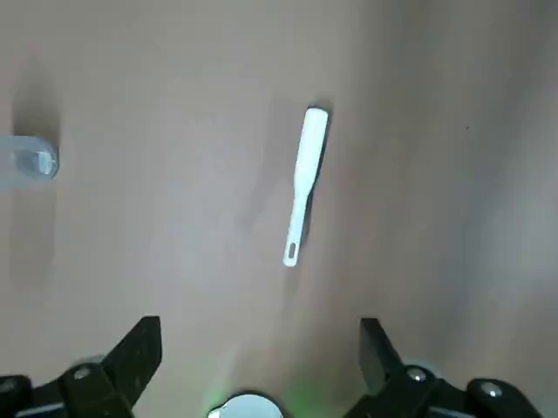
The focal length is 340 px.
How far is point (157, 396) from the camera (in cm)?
74.3
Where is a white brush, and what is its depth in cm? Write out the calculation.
Location: (312, 137)
Edge pixels: (286, 266), (318, 108)
Apparent size = sqrt((318 - 286)^2 + (266 - 108)^2) = 161 px
Physical size: about 27.6 cm
Depth = focal length * physical size / apparent size = 340 * 27.6 / 161 = 58.3 cm
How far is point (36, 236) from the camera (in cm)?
67.4
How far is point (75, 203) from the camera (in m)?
0.660
